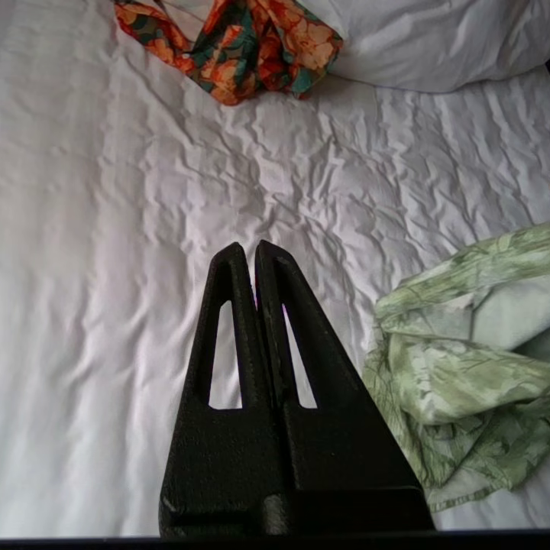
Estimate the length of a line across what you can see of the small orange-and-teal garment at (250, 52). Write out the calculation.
True size ≈ 32.0 cm
Opposite edges: (152, 52), (338, 52)
Apparent size = 338 − 152 = 186 px
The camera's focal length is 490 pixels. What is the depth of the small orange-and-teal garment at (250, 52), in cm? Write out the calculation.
Distance = focal length × true size ÷ apparent size = 490 × 32.0 ÷ 186 = 84.3 cm
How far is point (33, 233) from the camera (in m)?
0.652
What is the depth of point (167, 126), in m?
0.794
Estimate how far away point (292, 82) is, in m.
0.856
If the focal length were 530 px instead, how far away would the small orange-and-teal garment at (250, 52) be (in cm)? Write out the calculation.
Distance = focal length × true size ÷ apparent size = 530 × 32.0 ÷ 186 = 91.2 cm
